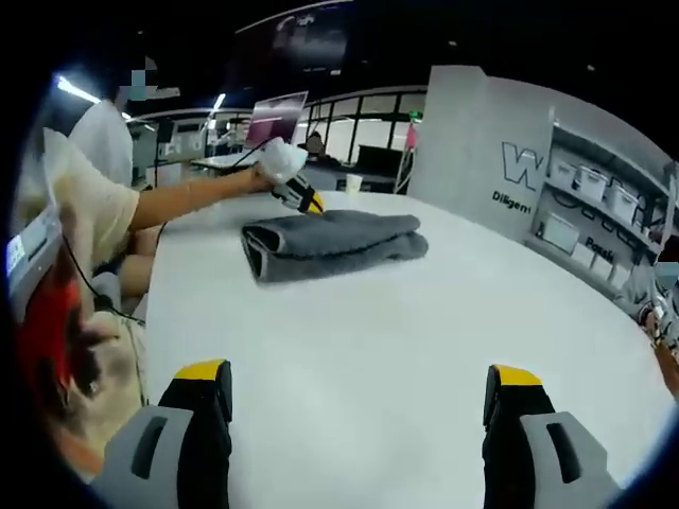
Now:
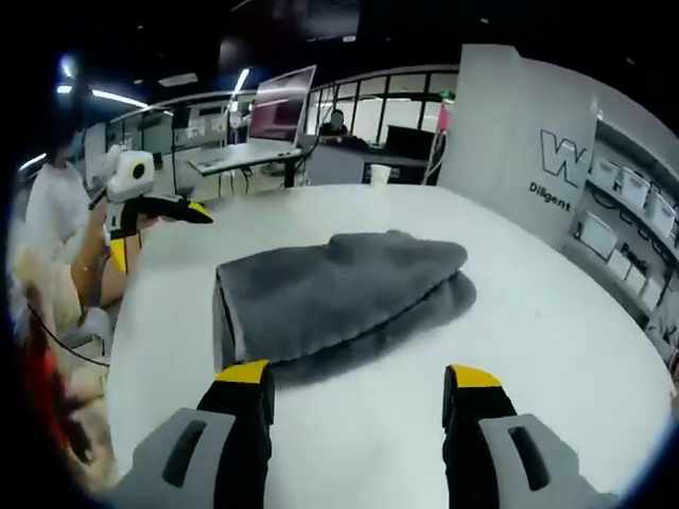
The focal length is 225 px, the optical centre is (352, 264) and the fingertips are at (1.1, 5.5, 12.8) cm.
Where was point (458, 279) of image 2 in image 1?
[414, 237]
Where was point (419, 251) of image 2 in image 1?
[384, 219]
